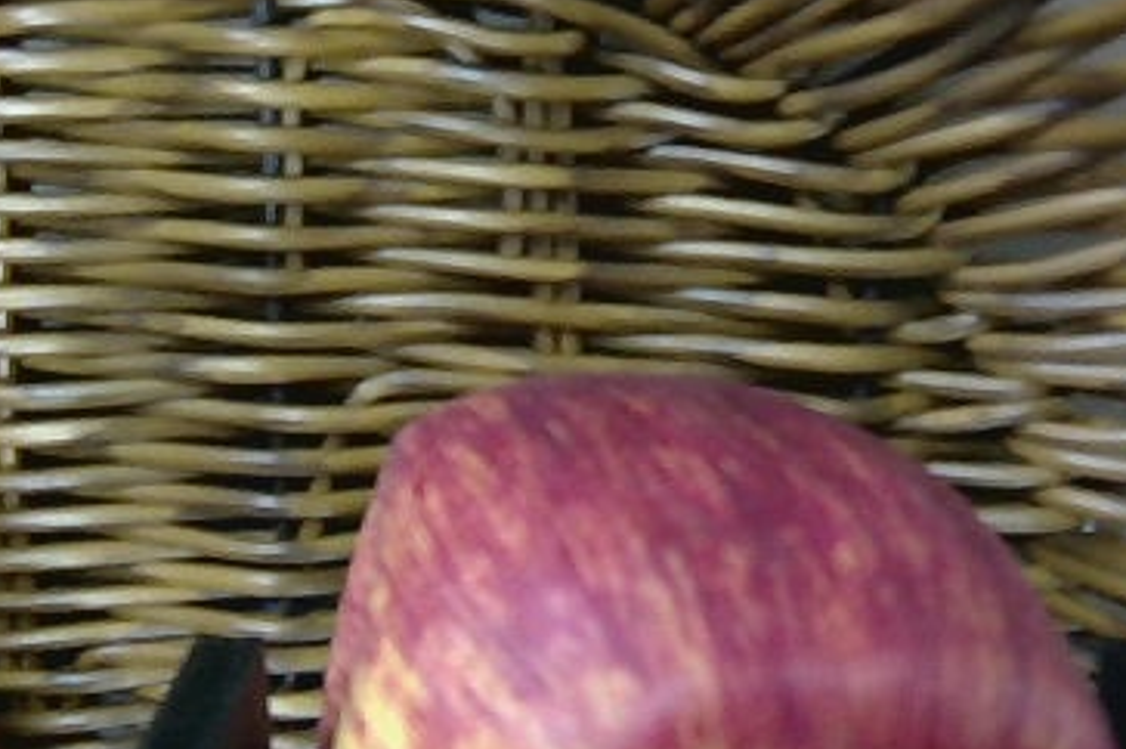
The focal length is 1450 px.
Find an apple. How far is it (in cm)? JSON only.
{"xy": [700, 682], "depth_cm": 11.4}
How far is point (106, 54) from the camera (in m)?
0.17
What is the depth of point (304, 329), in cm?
17.9
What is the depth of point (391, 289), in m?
0.18
